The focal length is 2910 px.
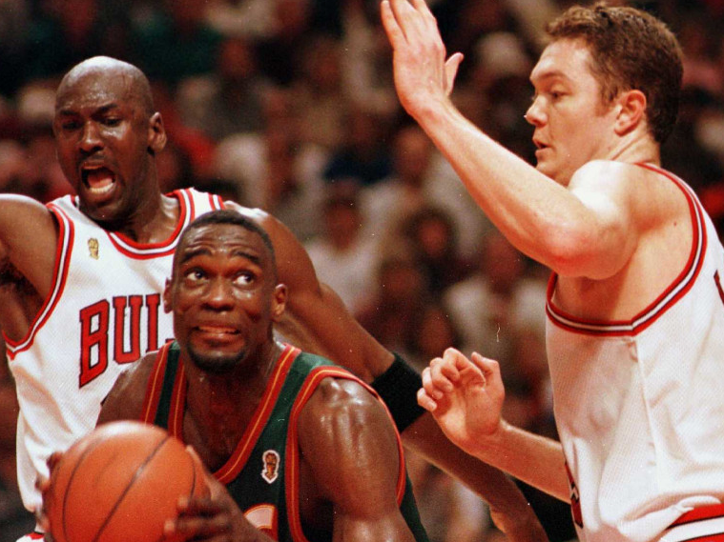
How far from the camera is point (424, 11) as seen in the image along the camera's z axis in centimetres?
650

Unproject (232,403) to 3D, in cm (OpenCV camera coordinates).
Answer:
(-30, 30, 668)

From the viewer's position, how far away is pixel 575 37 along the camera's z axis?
6773mm

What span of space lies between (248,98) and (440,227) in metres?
2.75

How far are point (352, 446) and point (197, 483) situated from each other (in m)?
0.73

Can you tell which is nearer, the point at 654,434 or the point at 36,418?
the point at 654,434

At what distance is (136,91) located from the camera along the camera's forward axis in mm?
8240

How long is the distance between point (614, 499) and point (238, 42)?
12.2 meters

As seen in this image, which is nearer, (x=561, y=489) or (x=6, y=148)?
(x=561, y=489)

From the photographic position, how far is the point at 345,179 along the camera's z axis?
670 inches

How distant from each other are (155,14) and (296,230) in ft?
9.23

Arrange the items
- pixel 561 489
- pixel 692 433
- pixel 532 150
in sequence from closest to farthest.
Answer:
pixel 692 433
pixel 561 489
pixel 532 150

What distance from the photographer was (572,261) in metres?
5.74

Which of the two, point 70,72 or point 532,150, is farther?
point 532,150

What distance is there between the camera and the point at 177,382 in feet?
22.7

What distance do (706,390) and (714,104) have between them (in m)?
12.1

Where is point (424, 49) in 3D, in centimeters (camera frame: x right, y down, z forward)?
(14, -48, 635)

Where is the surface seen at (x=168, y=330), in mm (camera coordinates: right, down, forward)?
(-531, 162, 7953)

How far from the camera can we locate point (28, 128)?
1726 cm

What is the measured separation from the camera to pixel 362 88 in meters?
18.2

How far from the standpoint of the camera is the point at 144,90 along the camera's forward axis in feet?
27.3

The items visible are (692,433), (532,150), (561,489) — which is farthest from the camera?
(532,150)

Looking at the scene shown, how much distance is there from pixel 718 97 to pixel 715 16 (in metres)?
1.16
